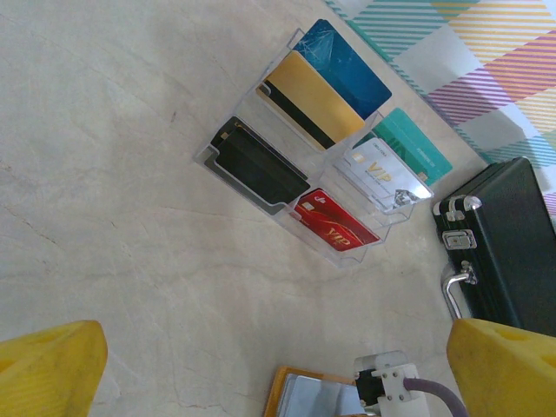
### Could you estimate how far the cards at 326,78 is from the camera? Reply in plain English.
The depth of the cards at 326,78 is 27.9cm.

### State how much farther from the camera point 529,111 is than point 83,16. Reply in plain English.
Point 529,111 is more remote from the camera than point 83,16 by 23.4cm.

### Report the depth value at point 197,168. Reply in plain English.
The distance from the camera to point 197,168 is 31.0cm.

### Which of point 237,173 or point 336,34 is the shorter distance from the camera? Reply in plain English.
Of point 336,34 and point 237,173, the one nearer the lens is point 336,34.

### In the actual world, point 529,111 is how far from the cards at 326,78? Reply in plain English.
The distance of point 529,111 from the cards at 326,78 is about 41.9cm.

### Estimate the distance that separates point 237,173 and point 77,37. Reply in plain English.
distance from point 237,173 to point 77,37 is roughly 16.9cm

### I need the actual distance from point 83,16 to point 232,177, not the on-screen one. Reply in plain English.
The vector from point 83,16 to point 232,177 has a length of 17.9cm.

